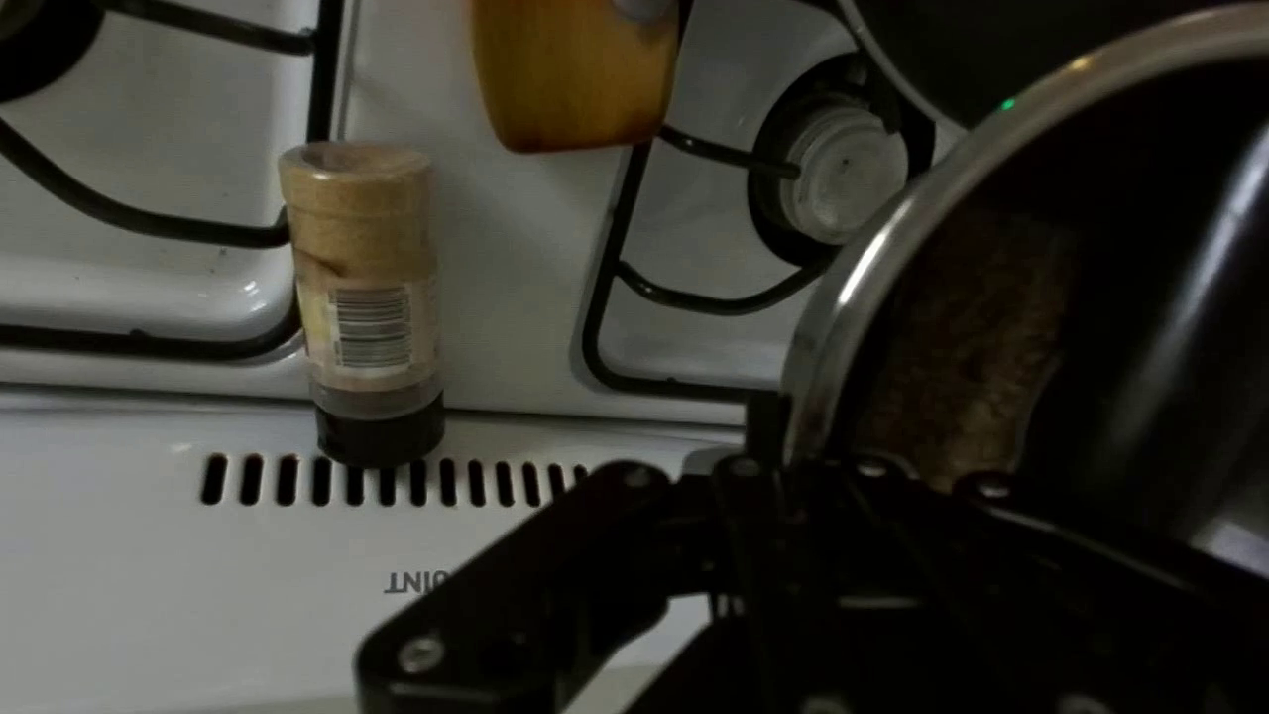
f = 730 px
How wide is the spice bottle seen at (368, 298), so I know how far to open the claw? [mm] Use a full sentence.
To grasp the spice bottle seen at (368, 298), the gripper must open about 39mm.
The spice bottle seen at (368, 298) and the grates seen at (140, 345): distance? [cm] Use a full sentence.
Measured point to point, the spice bottle seen at (368, 298) and the grates seen at (140, 345) are 9.4cm apart.
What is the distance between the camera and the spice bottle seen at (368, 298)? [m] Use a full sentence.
The spice bottle seen at (368, 298) has a depth from the camera of 0.219m.
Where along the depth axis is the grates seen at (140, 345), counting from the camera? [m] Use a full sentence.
Looking through the camera, the grates seen at (140, 345) is about 0.248m away.
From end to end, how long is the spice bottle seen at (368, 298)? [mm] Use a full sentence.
Lengthwise, the spice bottle seen at (368, 298) comes in at around 106mm.
